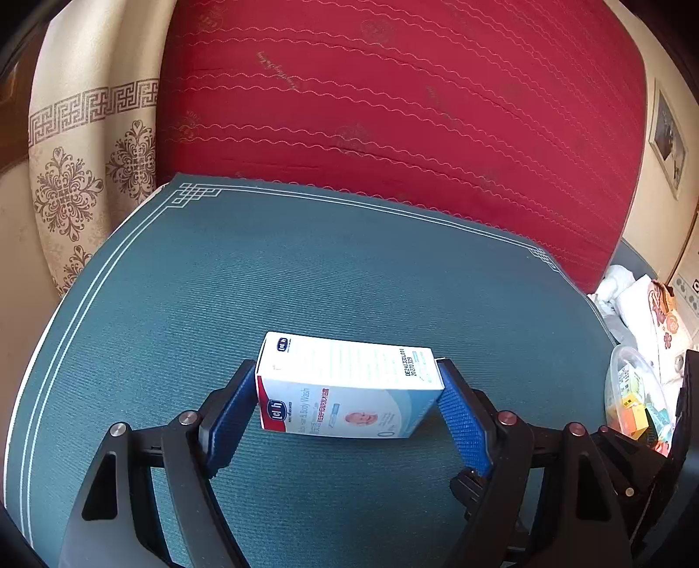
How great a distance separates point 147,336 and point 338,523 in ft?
0.553

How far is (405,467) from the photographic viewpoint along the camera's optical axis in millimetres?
129

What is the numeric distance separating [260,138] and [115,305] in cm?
36.9

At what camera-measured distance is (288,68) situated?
330 millimetres

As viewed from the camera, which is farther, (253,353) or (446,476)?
(253,353)

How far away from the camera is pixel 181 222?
10.29 inches

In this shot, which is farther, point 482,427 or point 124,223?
point 124,223

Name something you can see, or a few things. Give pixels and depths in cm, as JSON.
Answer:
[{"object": "white body-wash box", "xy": [345, 387], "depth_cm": 9.4}, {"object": "teal mat", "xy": [262, 271], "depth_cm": 22.9}]

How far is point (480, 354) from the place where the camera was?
210 millimetres

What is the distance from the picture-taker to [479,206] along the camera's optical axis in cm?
52.9

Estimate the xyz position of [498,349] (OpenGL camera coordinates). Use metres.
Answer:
(0.146, -0.054, -0.220)

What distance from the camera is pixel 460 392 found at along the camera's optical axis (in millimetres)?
86

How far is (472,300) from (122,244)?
38.3 centimetres

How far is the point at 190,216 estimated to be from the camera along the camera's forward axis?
0.273 meters

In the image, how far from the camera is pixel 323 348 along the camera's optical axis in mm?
106

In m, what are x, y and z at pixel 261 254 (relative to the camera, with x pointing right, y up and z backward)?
(-0.080, 0.036, -0.247)

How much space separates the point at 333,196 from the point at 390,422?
13.95 inches

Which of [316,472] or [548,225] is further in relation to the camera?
[548,225]
